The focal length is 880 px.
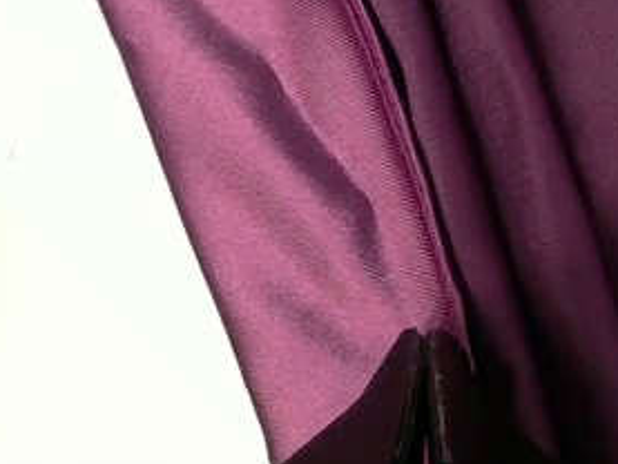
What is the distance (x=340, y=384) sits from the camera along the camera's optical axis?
0.168m

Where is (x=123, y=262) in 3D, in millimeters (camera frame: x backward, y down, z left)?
(-212, 7, 42)

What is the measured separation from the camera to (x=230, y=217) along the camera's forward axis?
177mm

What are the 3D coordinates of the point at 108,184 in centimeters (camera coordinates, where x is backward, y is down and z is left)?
(-20.8, -1.1, 4.5)

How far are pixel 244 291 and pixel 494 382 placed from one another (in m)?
0.063

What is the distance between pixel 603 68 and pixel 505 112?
16mm

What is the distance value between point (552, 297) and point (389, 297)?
3.2 centimetres

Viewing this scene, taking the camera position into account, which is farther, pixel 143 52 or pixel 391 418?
pixel 143 52

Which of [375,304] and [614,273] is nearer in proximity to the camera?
[614,273]

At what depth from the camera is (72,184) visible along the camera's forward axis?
8.61 inches

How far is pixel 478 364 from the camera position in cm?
13.4

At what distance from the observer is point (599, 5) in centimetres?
11.5

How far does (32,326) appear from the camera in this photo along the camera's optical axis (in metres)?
0.250

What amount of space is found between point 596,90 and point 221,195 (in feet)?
0.272

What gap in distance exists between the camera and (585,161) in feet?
0.397

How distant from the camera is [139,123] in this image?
0.195 meters

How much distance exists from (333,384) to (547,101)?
7.3 cm

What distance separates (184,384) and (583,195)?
11.6cm

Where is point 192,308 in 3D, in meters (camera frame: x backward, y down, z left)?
(-0.198, 0.017, 0.025)

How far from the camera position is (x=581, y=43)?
4.64 inches

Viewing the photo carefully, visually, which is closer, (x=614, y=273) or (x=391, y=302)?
(x=614, y=273)

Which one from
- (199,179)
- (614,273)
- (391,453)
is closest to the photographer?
(391,453)

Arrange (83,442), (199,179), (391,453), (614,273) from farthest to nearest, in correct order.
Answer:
(83,442), (199,179), (614,273), (391,453)
